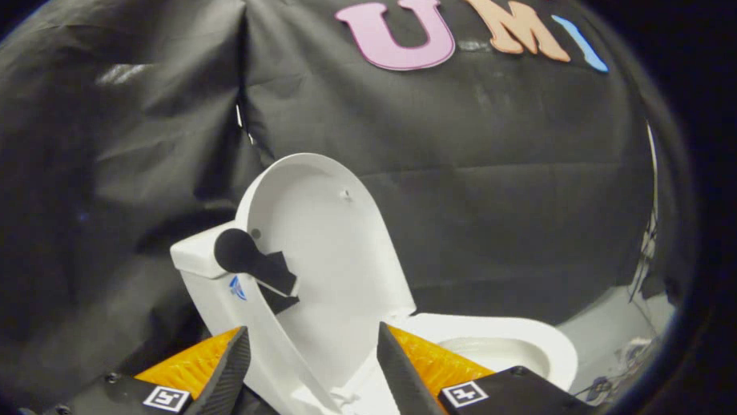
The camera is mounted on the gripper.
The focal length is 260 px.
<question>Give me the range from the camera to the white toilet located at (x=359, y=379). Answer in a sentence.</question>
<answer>From the viewpoint of this photo, the white toilet located at (x=359, y=379) is 36.2 centimeters away.</answer>
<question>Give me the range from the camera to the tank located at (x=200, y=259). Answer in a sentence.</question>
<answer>From the viewpoint of this photo, the tank located at (x=200, y=259) is 24.4 centimeters away.</answer>
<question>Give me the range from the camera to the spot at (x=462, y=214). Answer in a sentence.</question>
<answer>From the viewpoint of this photo, the spot at (x=462, y=214) is 67.0 centimeters away.</answer>
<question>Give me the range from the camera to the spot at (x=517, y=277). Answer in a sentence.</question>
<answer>From the viewpoint of this photo, the spot at (x=517, y=277) is 67.3 centimeters away.</answer>
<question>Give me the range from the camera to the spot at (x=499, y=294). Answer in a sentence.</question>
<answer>From the viewpoint of this photo, the spot at (x=499, y=294) is 69.5 centimeters away.</answer>
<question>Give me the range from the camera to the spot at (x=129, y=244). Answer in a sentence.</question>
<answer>From the viewpoint of this photo, the spot at (x=129, y=244) is 34.0 centimeters away.</answer>
